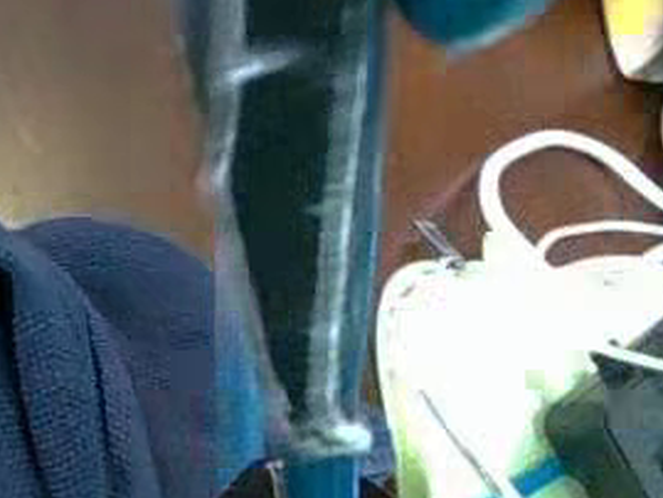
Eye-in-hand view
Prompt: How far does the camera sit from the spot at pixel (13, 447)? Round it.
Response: approx. 0.15 metres

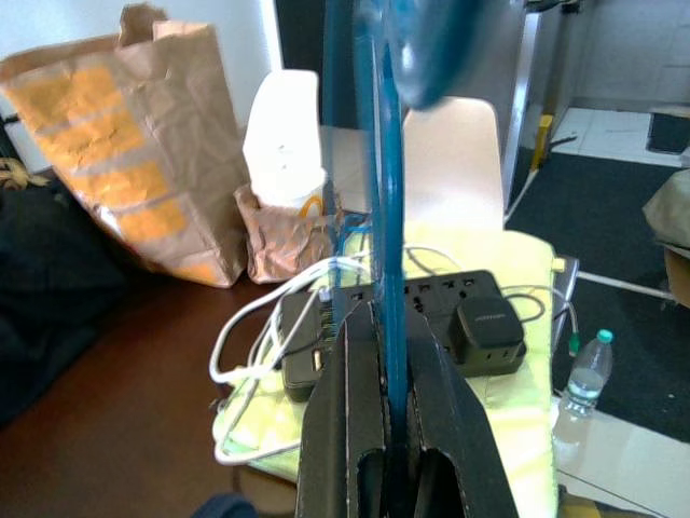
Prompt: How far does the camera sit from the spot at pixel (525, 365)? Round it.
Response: approx. 0.34 metres

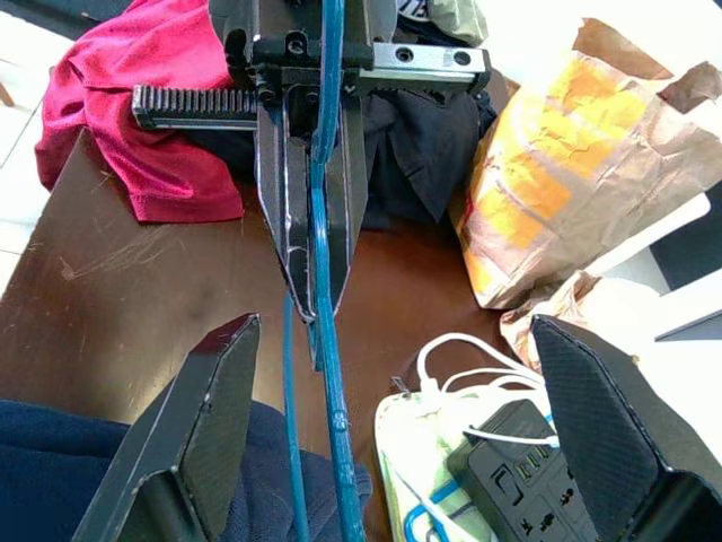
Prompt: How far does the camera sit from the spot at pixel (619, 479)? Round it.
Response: approx. 0.08 metres

